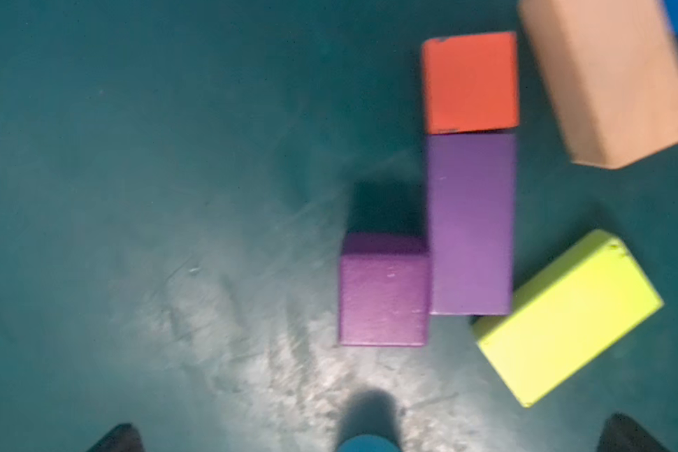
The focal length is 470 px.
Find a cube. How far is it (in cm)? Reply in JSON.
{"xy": [593, 295], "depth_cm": 16.5}
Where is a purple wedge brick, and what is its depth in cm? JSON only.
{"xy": [471, 161], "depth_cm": 16.1}
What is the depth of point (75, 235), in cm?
18.0
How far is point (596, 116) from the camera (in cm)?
14.6
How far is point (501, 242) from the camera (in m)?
0.164
